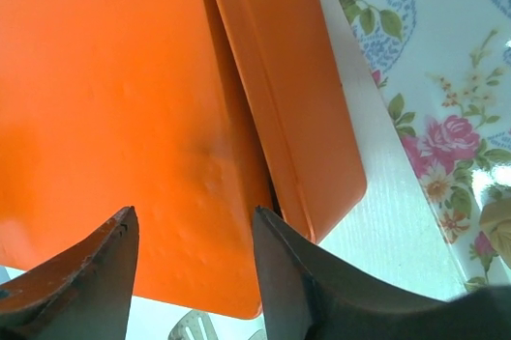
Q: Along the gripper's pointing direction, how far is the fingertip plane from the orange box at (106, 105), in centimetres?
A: 5.6 centimetres
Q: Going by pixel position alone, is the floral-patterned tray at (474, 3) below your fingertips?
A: no
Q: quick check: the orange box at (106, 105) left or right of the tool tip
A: left
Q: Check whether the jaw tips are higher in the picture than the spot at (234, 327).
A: yes
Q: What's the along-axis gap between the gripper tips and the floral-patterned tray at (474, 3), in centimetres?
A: 4.7 centimetres
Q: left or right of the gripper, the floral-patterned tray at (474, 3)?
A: right
